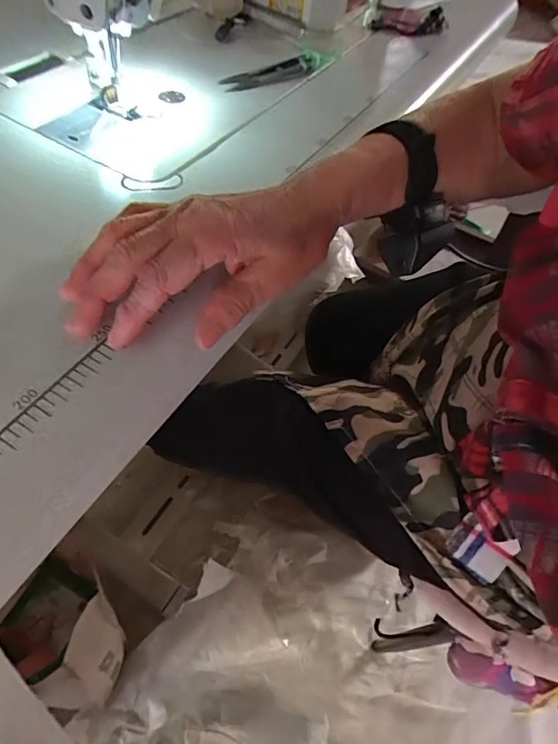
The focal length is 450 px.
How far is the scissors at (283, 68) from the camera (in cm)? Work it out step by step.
Edge pixels: (226, 91), (334, 55)
Real size across the view: about 10.3 cm
Size in pixels = sqrt((334 - 226)^2 + (91 - 55)^2) = 114 px
Depth = focal length * real size / size in pixels = 450 * 10.3 / 114 = 40.7 cm
